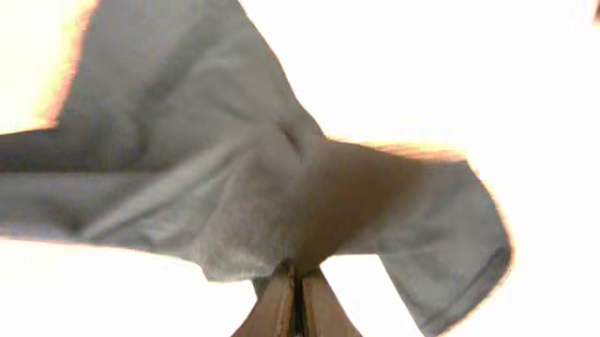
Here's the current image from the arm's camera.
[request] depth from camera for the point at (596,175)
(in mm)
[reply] about 255 mm
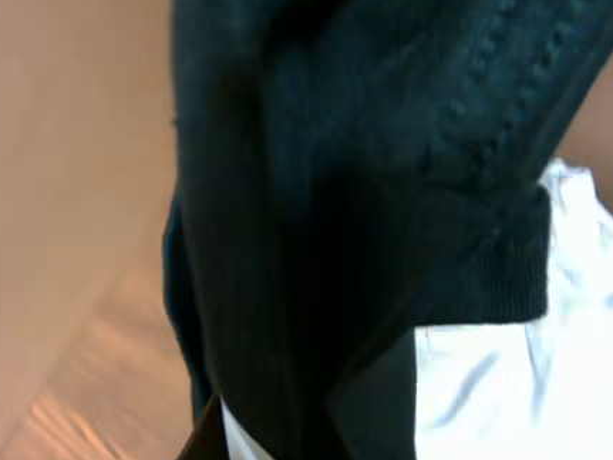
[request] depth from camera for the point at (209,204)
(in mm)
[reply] about 102 mm
